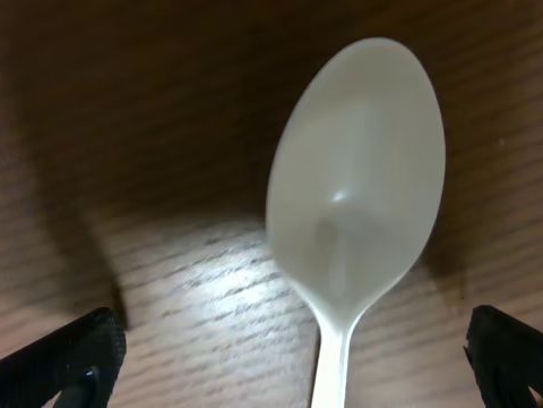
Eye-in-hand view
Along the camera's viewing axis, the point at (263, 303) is 0.100m out.
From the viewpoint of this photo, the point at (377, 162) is 0.083m away.
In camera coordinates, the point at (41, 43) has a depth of 0.076m.
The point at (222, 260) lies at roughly 0.095m from the camera.
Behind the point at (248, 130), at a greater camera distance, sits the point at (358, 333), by 0.021m.
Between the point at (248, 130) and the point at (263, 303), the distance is 0.047m.
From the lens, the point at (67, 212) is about 0.090m away.
